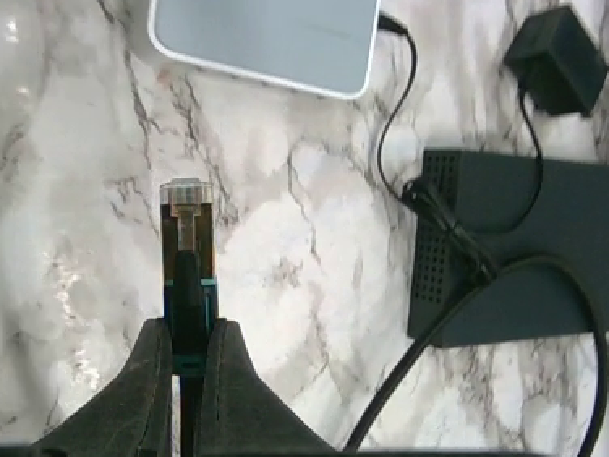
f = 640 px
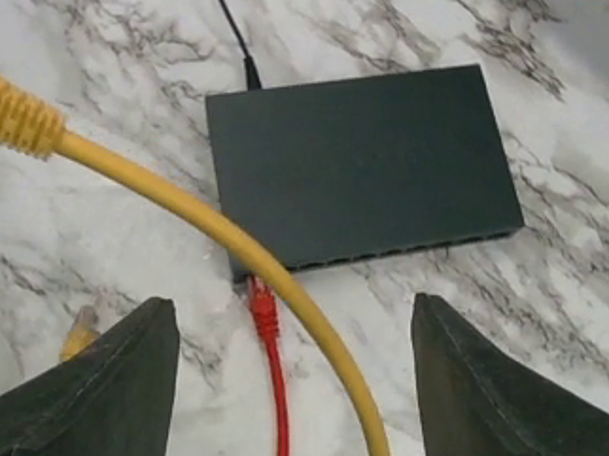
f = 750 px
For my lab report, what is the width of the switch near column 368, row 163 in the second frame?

Roughly 100 mm.

